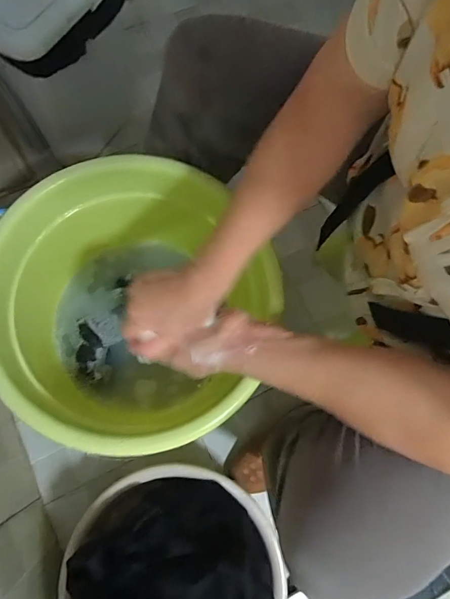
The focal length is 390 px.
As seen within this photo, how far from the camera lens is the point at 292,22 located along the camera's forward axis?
1.11m

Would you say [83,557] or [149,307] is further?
[83,557]

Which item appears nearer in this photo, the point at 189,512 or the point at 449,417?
the point at 449,417

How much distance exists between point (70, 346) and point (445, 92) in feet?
1.88

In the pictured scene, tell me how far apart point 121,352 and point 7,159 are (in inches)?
16.45

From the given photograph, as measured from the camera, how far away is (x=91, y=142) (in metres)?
0.74

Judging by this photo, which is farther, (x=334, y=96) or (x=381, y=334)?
(x=381, y=334)

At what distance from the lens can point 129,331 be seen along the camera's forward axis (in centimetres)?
39.8

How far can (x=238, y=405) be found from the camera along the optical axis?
1.447 feet

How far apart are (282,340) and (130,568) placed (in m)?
0.35

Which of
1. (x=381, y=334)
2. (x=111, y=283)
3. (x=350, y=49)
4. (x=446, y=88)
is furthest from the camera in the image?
(x=111, y=283)

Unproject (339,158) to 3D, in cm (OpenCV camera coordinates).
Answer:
(10.0, -12.5, 36.2)

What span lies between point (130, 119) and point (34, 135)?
183 millimetres

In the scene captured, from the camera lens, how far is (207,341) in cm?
39.7

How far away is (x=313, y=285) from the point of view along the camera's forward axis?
0.83 metres

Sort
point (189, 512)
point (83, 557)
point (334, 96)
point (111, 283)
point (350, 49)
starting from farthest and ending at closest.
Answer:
1. point (111, 283)
2. point (189, 512)
3. point (83, 557)
4. point (334, 96)
5. point (350, 49)

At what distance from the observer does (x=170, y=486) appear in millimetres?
594

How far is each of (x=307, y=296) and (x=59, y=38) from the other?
2.021 feet

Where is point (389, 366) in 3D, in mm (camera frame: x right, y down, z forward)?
(134, 56, 339)

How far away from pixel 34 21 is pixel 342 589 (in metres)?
0.73

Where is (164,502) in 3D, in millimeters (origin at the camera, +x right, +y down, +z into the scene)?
(-89, 296, 566)

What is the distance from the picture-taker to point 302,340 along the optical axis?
0.38m

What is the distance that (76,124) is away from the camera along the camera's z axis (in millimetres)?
701
